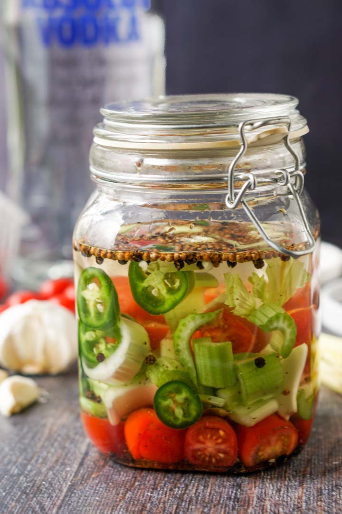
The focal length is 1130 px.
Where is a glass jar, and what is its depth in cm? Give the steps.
Position in the image: (199, 284)
Opposite edges: (196, 469), (201, 96)
Span in pixels = √((201 - 196)² + (469 - 96)²) = 373 px
True span ≈ 17.3 cm
Depth = focal length · true span / span in pixels = 1130 · 17.3 / 373 = 52.4 cm
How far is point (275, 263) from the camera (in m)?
0.519
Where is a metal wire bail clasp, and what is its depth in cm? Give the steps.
Position in the image: (281, 181)
Opposite edges: (250, 120), (291, 256)
Span in pixels = √((291 - 250)² + (256 - 120)²) = 142 px
True span ≈ 6.3 cm
Depth = focal length · true span / span in pixels = 1130 · 6.3 / 142 = 50.1 cm
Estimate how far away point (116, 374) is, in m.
0.534
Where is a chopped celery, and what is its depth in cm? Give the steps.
Position in the image: (186, 337)
Opposite edges: (185, 370), (196, 314)
Span in pixels = √((196 - 185)² + (370 - 314)²) = 57 px
True span ≈ 2.6 cm
Depth = focal length · true span / span in pixels = 1130 · 2.6 / 57 = 51.5 cm
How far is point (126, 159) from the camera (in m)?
0.533
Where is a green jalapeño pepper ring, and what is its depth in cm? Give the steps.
Position in the image: (159, 288)
Opposite edges: (130, 286), (190, 290)
Span in pixels = √((190 - 130)² + (290 - 286)²) = 60 px
True span ≈ 2.8 cm
Depth = focal length · true span / span in pixels = 1130 · 2.8 / 60 = 52.7 cm
